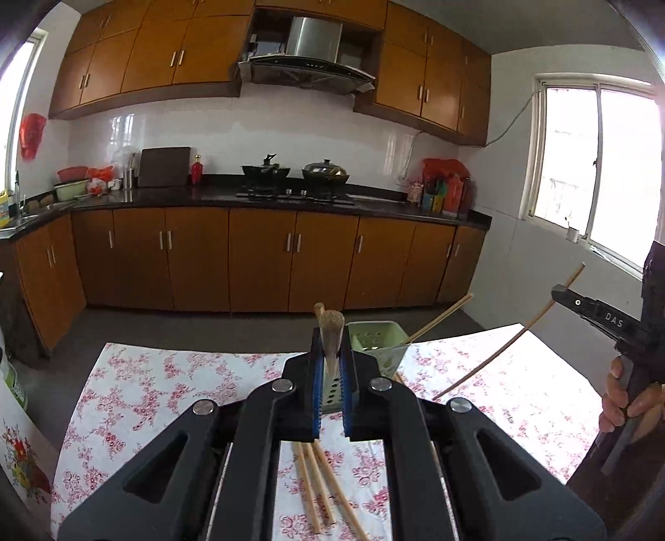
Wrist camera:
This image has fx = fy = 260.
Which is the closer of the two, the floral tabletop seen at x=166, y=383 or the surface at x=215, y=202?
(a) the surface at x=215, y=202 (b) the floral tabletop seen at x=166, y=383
b
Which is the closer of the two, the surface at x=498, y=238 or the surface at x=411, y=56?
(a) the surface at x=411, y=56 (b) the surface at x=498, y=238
a
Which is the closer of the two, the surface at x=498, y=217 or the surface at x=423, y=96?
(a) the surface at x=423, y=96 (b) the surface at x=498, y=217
a
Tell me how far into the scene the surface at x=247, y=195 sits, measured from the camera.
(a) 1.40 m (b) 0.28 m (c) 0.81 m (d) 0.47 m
a
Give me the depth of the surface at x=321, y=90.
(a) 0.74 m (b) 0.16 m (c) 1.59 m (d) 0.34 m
c
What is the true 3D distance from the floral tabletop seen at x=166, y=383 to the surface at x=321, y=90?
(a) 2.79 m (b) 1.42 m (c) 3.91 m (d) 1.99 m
d
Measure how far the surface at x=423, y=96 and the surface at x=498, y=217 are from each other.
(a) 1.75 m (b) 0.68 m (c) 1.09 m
c
